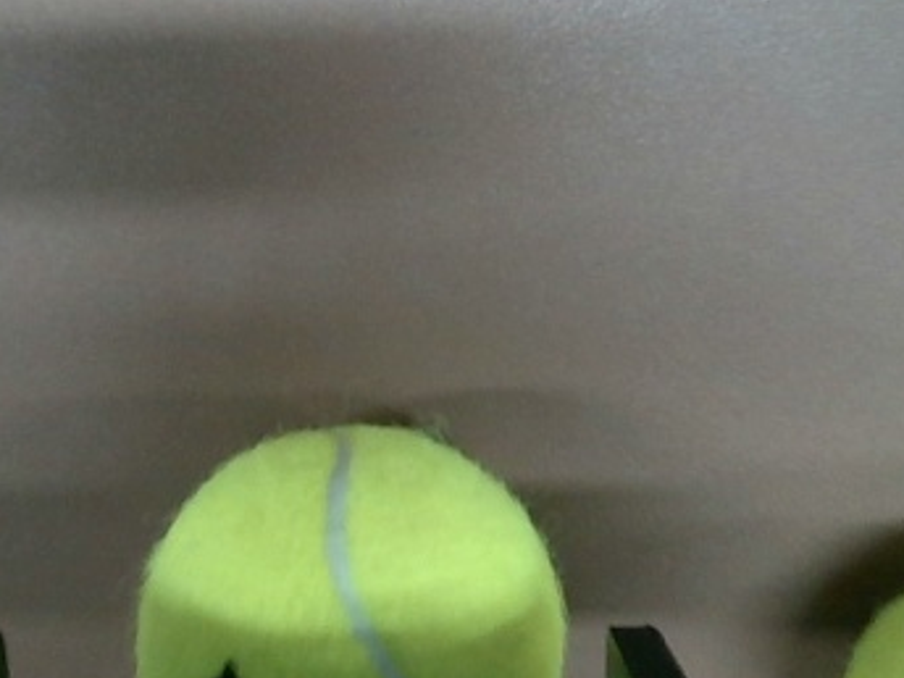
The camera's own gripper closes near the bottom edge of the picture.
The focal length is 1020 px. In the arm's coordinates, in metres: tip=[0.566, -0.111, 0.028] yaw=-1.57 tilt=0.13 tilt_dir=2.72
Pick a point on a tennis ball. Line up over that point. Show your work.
Tennis ball: at (348, 663)
Going straight down, the gripper lands at: (309, 655)
Error right in the image ≈ 0.008 m
Error up in the image ≈ 0.019 m
Image right, in the arm's axes = (cos(yaw), sin(yaw)) = (cos(-1.57), sin(-1.57)) = (0.001, -1.000)
Image up, in the arm's axes = (-sin(yaw), cos(yaw)) = (1.000, 0.001)
Move = error right · image right + error up · image up = 0.008 · (0.001, -1.000) + 0.019 · (1.000, 0.001) = (0.019, -0.008) m
Target = tip + move = (0.566, -0.111) + (0.019, -0.008) = (0.585, -0.119) m
Distance to move = √(0.019² + (-0.008)²) = 0.021 m
Lined up already (within 0.02 m)? 0.021 ≥ 0.02, so no
